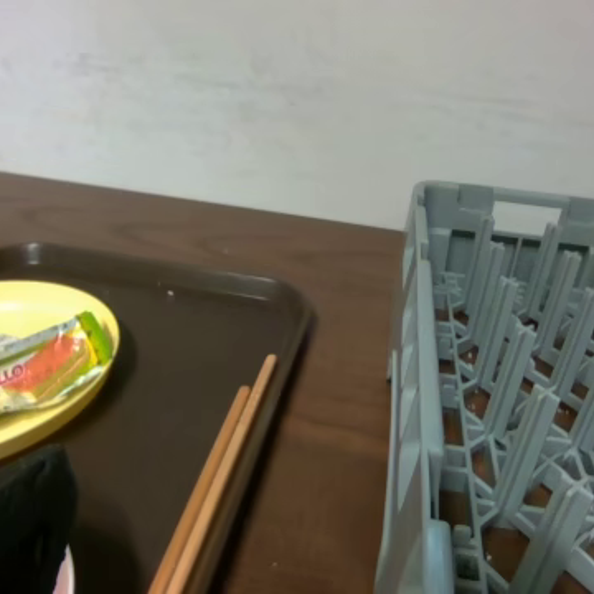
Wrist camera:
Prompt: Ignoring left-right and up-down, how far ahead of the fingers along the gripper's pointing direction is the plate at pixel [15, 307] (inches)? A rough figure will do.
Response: 11 inches.

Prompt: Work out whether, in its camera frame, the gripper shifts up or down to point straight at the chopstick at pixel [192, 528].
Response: Down.

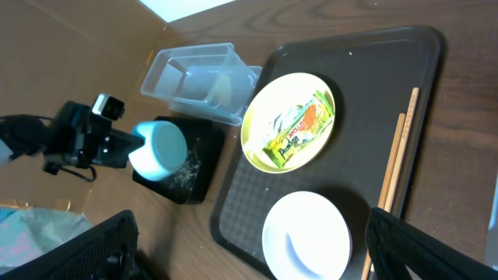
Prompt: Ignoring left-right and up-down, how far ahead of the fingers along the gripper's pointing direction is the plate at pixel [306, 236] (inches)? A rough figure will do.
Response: 8 inches.

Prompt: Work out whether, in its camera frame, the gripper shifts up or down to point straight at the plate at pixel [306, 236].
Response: Down.

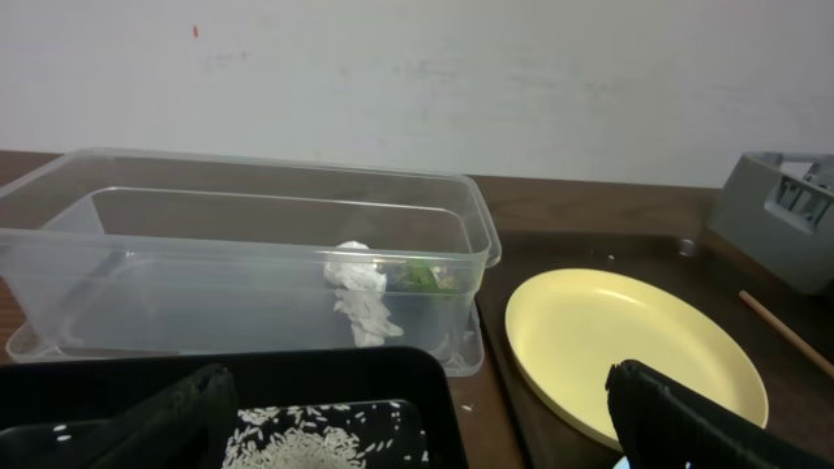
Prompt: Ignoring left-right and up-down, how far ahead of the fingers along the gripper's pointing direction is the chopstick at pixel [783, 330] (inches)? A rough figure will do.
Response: 9 inches.

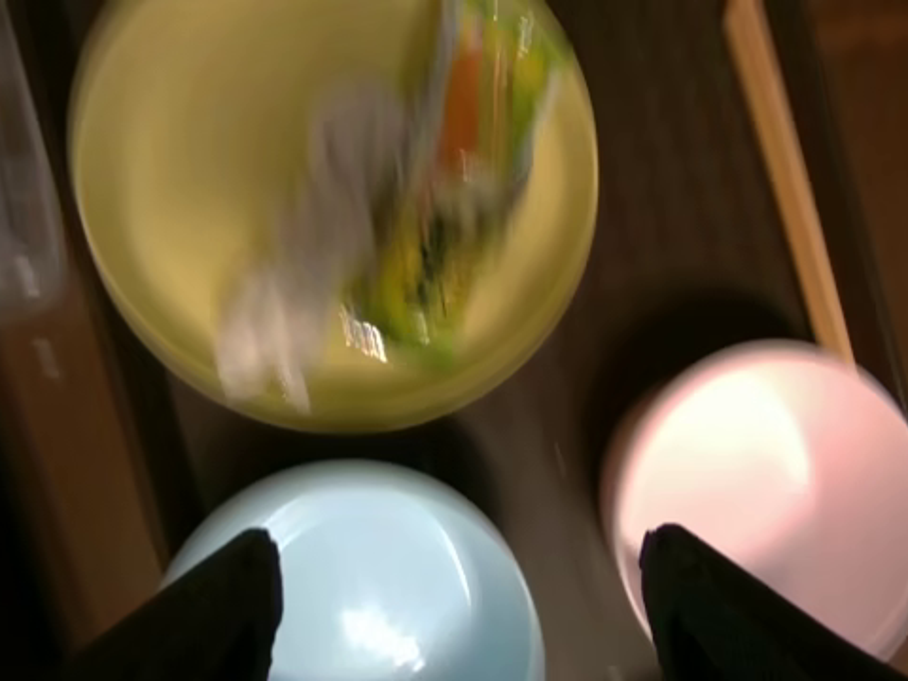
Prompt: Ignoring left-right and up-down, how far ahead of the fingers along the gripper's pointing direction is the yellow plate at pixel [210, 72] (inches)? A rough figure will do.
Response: 7 inches.

